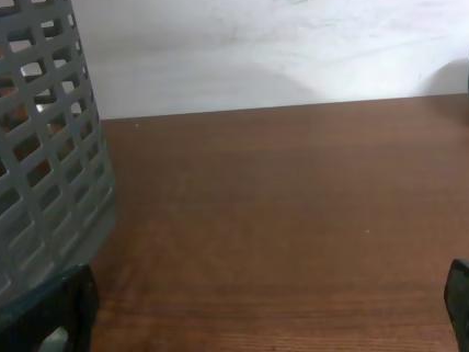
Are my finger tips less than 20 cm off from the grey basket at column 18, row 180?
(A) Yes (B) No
(B) No
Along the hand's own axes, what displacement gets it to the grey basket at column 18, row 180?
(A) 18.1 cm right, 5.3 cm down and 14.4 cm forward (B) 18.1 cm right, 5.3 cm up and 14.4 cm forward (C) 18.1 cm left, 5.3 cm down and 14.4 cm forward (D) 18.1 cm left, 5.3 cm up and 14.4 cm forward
(C) 18.1 cm left, 5.3 cm down and 14.4 cm forward
